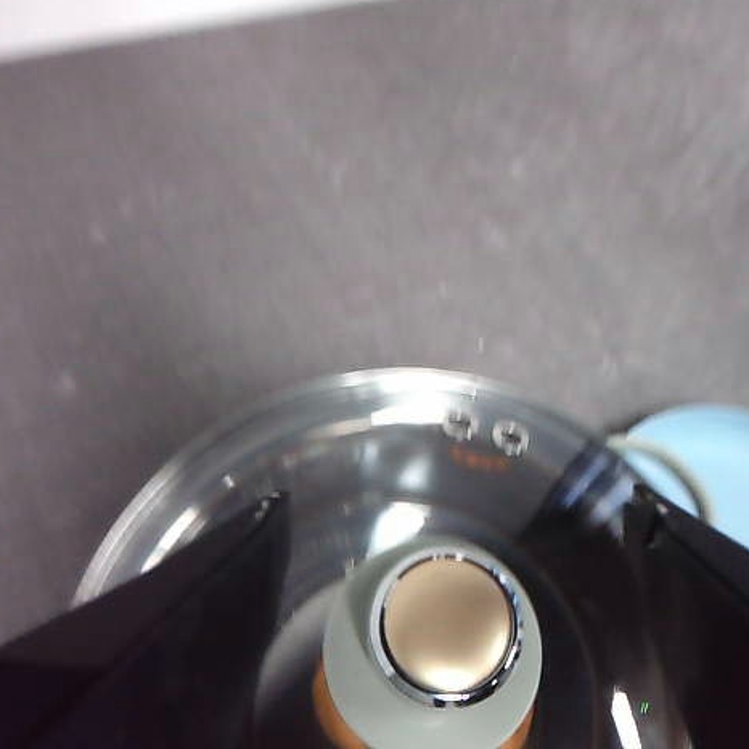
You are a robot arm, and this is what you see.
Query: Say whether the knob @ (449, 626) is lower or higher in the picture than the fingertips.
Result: lower
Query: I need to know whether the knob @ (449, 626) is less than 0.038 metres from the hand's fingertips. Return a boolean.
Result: false
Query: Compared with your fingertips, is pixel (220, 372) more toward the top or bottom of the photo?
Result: top
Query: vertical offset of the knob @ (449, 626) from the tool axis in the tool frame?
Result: 0.073 metres down
